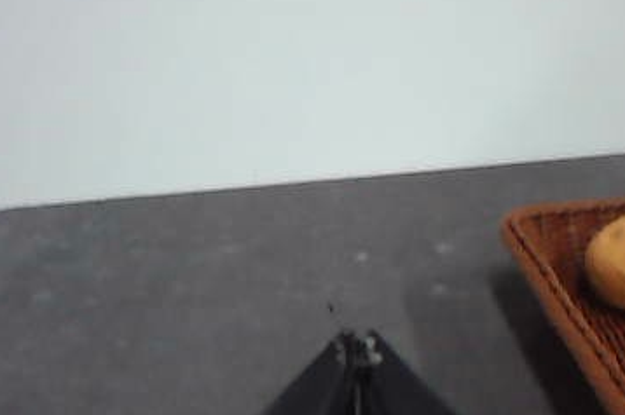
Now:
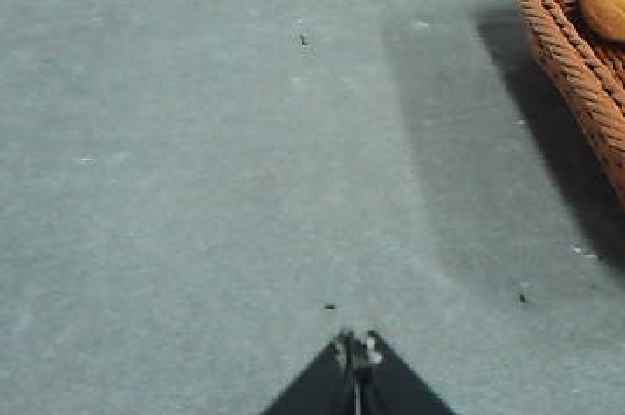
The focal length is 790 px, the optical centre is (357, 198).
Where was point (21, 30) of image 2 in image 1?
[71, 304]
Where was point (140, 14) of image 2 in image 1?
[180, 285]
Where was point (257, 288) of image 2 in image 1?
out of view
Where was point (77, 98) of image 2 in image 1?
[120, 374]
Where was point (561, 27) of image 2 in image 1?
[567, 310]
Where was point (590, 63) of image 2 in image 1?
[597, 351]
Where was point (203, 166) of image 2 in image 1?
out of view
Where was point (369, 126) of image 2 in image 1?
hidden
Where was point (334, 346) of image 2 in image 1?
on the gripper
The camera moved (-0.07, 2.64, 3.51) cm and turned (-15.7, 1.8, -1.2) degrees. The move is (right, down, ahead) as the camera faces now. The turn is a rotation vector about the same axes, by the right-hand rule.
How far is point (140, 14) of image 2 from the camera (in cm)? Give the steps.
Match in image 1: (180, 285)
Lens distortion: small
With the camera's turn undone = (180, 285) rotated by (15.7, -1.8, 1.2) degrees = (153, 63)
Shift in y = 63 - 14 = 49 px
Pixels from centre = 63 - 198 = -135 px
Depth = (focal length * move down - pixels from centre * move ahead) / shift = (790 * 2.64 - (-135) * 3.51) / 49 = (2085.6 - (-473.85)) / 49 = 2559.45 / 49 = 52.2 cm
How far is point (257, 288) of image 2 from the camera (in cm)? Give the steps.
Match in image 1: out of view, so can't triangulate
Estimated depth: about 30.6 cm
